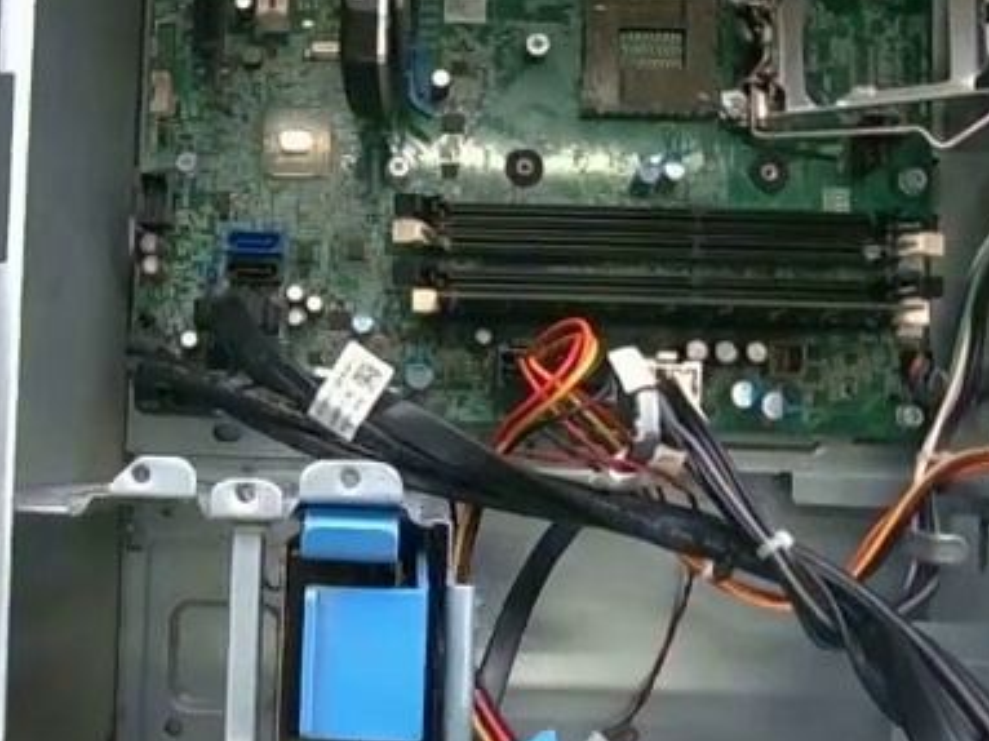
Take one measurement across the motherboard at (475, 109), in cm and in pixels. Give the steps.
Physical size ≈ 23.8 cm
Edge pixels: (145, 109), (943, 109)
Size in pixels = 943 − 145 = 798 px
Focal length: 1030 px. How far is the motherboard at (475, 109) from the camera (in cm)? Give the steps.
Depth = focal length × physical size ÷ size in pixels = 1030 × 23.8 ÷ 798 = 30.7 cm
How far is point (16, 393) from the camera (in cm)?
17.2
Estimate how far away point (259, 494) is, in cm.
17.6
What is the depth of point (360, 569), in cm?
17.7
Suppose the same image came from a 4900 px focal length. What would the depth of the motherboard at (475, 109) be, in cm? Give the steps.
Depth = focal length × physical size ÷ size in pixels = 4900 × 23.8 ÷ 798 = 146.1 cm
